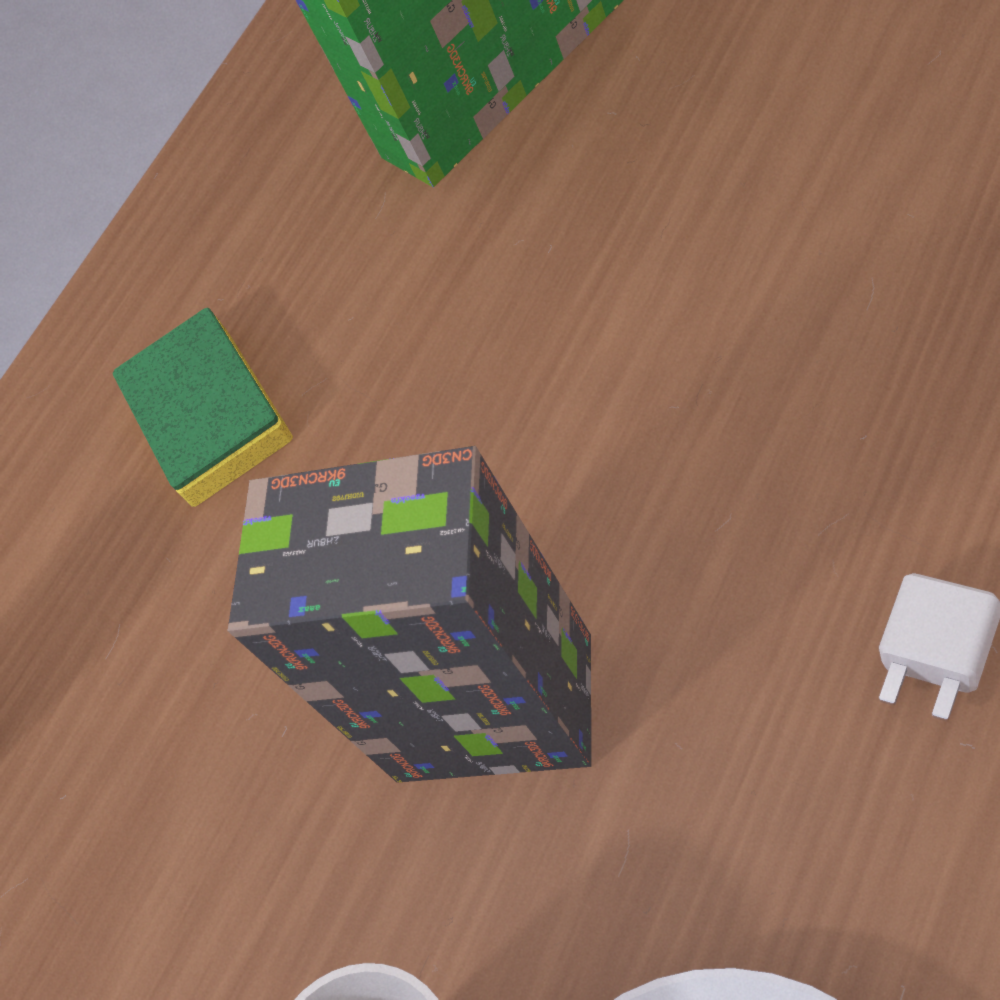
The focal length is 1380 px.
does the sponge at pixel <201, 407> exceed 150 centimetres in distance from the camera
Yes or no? No.
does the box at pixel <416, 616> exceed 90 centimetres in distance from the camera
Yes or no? No.
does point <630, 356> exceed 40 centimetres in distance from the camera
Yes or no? Yes.
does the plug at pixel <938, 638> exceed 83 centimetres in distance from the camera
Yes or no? No.
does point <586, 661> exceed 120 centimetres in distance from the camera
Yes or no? No.
